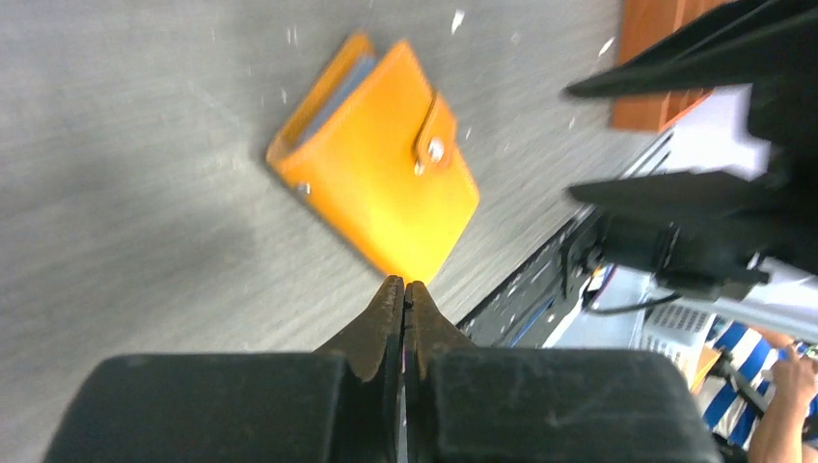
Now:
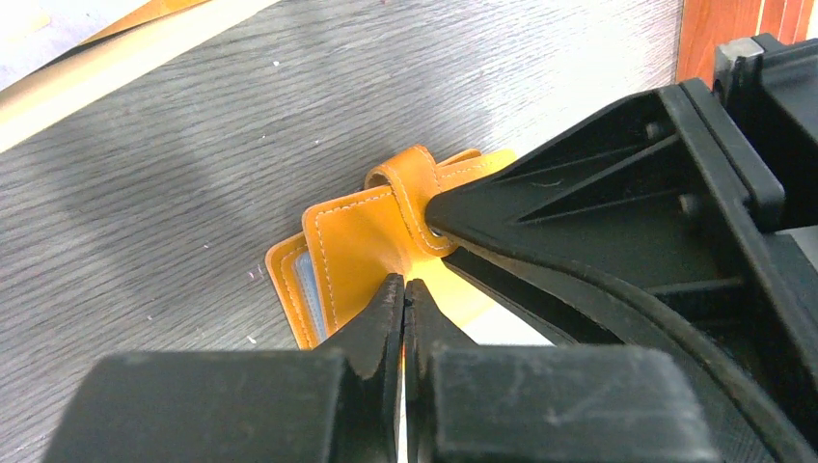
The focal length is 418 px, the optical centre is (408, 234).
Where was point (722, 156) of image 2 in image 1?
out of view
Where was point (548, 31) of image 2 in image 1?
out of view
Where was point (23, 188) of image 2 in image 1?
out of view
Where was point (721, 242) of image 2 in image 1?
moved
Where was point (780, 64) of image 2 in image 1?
moved
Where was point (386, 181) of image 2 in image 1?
out of view
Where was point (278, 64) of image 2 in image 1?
out of view
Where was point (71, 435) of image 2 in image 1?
on the gripper
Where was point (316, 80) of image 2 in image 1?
out of view
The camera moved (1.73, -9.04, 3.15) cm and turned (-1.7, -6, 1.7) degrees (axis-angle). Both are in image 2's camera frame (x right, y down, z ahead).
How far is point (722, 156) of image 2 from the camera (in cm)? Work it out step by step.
Match in image 1: out of view, so can't triangulate
Estimated depth ≈ 8.8 cm
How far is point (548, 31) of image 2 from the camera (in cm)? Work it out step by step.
Match in image 1: out of view, so can't triangulate
Estimated depth ≈ 20.6 cm
